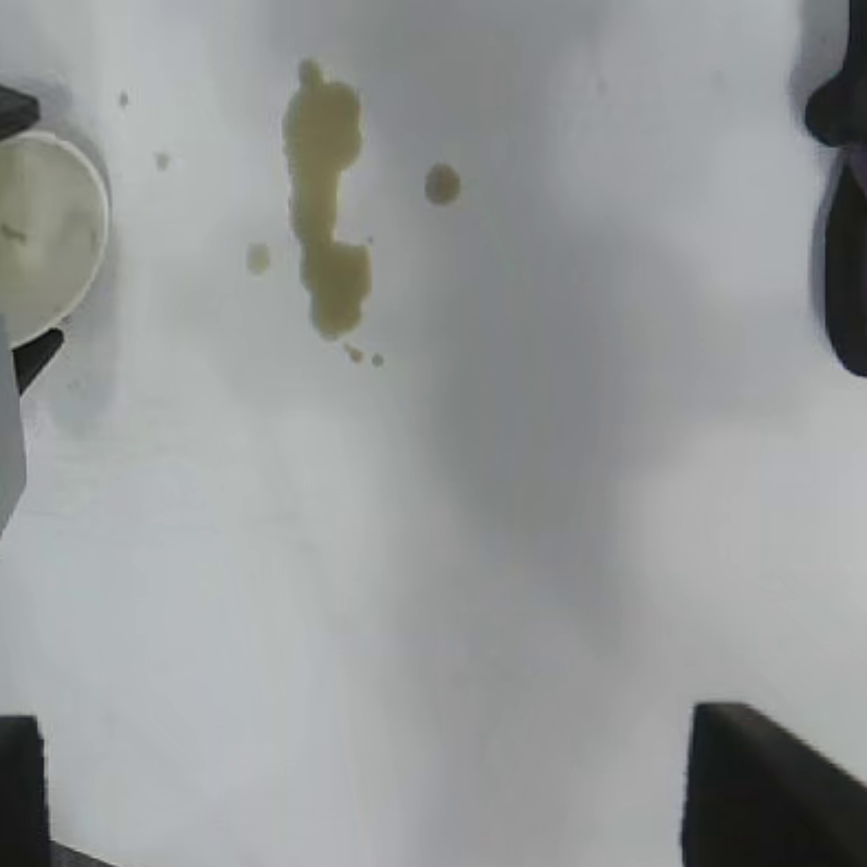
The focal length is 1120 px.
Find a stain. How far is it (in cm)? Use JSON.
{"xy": [324, 111], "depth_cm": 35.6}
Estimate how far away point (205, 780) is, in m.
0.439
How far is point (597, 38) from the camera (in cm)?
30.3
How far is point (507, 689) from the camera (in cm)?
35.7
